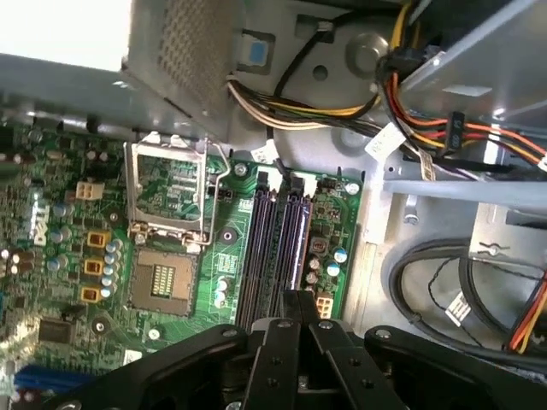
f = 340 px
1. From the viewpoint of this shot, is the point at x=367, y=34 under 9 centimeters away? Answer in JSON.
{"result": false}
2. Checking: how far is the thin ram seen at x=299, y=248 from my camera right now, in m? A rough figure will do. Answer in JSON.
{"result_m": 0.20}
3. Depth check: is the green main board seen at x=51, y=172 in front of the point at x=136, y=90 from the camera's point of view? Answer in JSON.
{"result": false}
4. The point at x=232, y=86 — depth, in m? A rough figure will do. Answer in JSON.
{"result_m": 0.20}
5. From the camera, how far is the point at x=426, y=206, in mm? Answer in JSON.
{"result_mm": 230}
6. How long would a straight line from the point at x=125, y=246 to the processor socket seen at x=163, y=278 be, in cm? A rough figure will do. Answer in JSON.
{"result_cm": 3}
